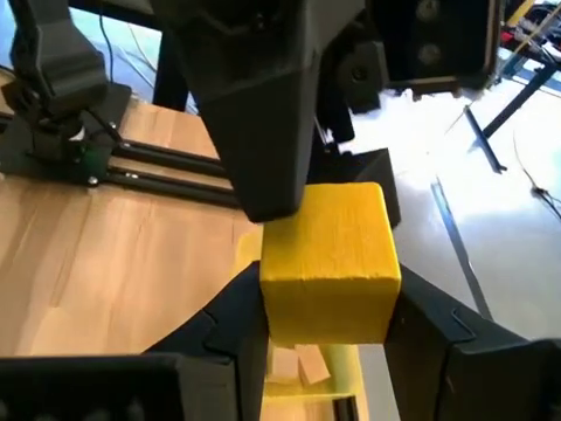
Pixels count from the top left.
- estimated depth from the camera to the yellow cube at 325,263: 3.4 in
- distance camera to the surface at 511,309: 75.8 in
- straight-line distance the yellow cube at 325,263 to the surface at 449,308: 1.1 in
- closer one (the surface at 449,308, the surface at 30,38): the surface at 449,308
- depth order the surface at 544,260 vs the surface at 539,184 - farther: the surface at 539,184
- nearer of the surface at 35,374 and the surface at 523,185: the surface at 35,374
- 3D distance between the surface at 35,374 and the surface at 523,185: 129.5 in
